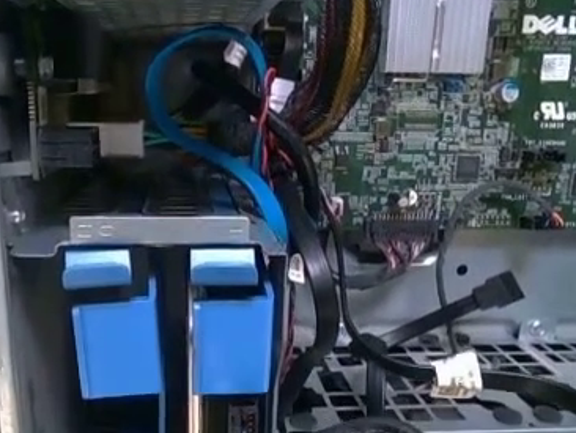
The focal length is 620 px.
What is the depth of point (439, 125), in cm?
28.1
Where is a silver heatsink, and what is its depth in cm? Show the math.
Location: (441, 7)
Endpoints: (389, 18), (488, 24)
Apparent size = √((488 − 389)² + (24 − 18)²) = 99 px
Actual size ≈ 4.2 cm
Distance from the camera = focal length × actual size ÷ apparent size = 620 × 4.2 ÷ 99 = 26.3 cm
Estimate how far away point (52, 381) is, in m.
0.20
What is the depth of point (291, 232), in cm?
19.9
